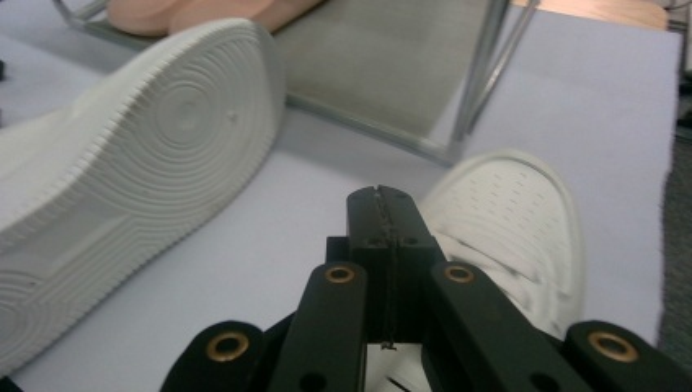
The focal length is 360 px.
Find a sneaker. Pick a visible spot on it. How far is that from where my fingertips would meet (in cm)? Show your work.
Where the fingertips would meet: pixel (373, 216), depth: about 11.2 cm
Sneaker: pixel (123, 167), depth: about 19.7 cm
Forward = object depth - fingertip depth = 19.7 - 11.2 = 8.5 cm
Right of the fingertips: about -13.3 cm
Down from the fingertips: about -2.2 cm
Total distance = sqrt(forward^2 + right^2 + down^2) = sqrt(8.5^2 + (-13.3)^2 + (-2.2)^2) = 15.9 cm
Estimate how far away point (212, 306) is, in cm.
22.7
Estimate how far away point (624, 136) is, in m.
0.277
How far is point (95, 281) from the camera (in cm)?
21.5
